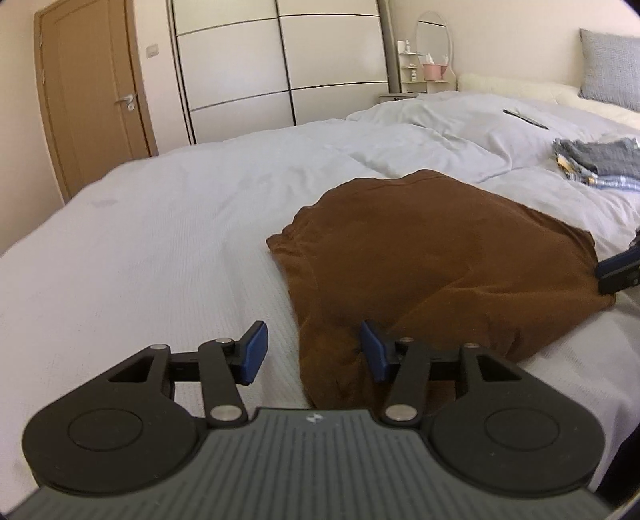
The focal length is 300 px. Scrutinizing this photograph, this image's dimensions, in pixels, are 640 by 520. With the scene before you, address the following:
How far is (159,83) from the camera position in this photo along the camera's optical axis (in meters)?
1.62

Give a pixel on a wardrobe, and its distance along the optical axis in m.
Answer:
(280, 64), 1.885 m

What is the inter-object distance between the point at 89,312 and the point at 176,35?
88.74 inches

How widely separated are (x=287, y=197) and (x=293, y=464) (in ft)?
1.33

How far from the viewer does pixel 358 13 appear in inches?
71.52

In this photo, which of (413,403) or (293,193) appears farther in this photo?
(293,193)

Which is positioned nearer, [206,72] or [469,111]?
[469,111]

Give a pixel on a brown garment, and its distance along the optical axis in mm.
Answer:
[439, 255], 177 mm

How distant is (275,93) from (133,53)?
1.14 metres

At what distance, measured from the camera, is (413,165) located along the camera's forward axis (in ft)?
1.79

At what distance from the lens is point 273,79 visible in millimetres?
1930

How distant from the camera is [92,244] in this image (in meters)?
0.34

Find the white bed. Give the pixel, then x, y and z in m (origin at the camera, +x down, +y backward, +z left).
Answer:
[160, 239], at (-0.021, -0.337, 0.195)

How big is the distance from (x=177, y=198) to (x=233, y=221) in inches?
7.07

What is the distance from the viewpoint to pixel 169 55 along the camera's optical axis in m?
1.55

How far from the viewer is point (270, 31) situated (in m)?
1.73

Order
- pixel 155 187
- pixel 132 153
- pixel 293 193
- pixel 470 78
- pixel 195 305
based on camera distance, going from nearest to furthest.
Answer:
1. pixel 195 305
2. pixel 293 193
3. pixel 155 187
4. pixel 470 78
5. pixel 132 153

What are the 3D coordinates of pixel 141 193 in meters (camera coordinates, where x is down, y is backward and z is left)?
(-0.129, -0.525, 0.359)

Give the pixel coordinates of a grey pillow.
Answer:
(607, 67)

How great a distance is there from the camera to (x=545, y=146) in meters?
0.53

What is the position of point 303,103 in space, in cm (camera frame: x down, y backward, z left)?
(-117.8, -208.4, 10.6)
